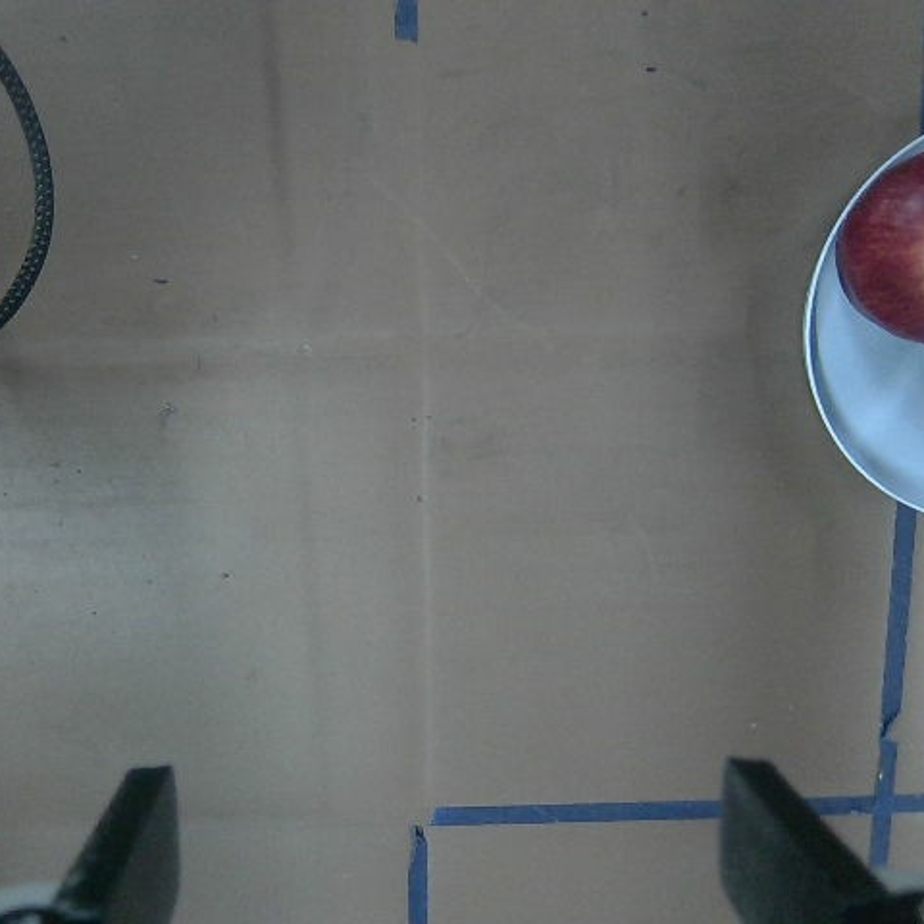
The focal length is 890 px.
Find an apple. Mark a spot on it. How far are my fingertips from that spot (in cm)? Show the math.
Where the fingertips would meet: pixel (444, 786), depth ≈ 16.0 cm
Apple: pixel (915, 235), depth ≈ 33.8 cm
Ahead = object depth − fingertip depth = 33.8 − 16.0 = 17.8 cm
Right of the fingertips ≈ 19.3 cm
Down from the fingertips ≈ -14.5 cm
Straight-line distance = √(ahead² + right² + down²) = √(17.8² + 19.3² + (-14.5)²) = 30.0 cm
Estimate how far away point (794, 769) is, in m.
0.45
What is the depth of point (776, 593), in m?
0.43
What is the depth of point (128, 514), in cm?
42.5
